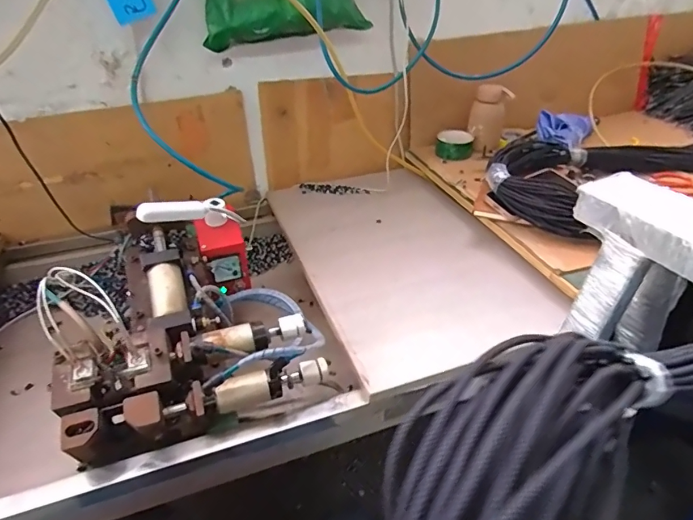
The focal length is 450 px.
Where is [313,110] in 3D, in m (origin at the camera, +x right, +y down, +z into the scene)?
(-0.071, -0.324, 0.978)

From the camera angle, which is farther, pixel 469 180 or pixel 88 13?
pixel 469 180

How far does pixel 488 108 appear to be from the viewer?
1.013m

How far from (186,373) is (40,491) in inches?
7.24

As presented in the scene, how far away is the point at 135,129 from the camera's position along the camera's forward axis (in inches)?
34.80

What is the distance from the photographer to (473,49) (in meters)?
0.981

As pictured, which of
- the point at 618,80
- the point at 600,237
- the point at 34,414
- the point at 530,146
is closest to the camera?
the point at 600,237

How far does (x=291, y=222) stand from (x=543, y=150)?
1.638 ft

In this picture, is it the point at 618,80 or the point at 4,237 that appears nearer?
the point at 4,237

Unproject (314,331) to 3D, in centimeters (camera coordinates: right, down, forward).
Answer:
(-4.2, 9.5, 59.3)

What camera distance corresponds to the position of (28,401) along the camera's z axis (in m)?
0.696

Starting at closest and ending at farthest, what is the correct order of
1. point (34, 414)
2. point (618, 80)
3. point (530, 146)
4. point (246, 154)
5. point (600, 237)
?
1. point (600, 237)
2. point (34, 414)
3. point (530, 146)
4. point (246, 154)
5. point (618, 80)

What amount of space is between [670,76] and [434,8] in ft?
2.512

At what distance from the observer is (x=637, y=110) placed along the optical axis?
1.189 m

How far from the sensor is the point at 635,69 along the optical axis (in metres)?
1.156

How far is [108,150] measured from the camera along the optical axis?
892mm

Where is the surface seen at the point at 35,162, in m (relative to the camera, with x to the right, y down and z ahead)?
(-0.596, -0.187, 0.861)

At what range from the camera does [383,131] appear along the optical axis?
1011 mm

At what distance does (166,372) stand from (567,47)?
1119 mm

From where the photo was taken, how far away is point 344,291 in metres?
0.711

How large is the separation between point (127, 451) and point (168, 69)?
25.77 inches

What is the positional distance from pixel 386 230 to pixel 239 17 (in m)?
0.448
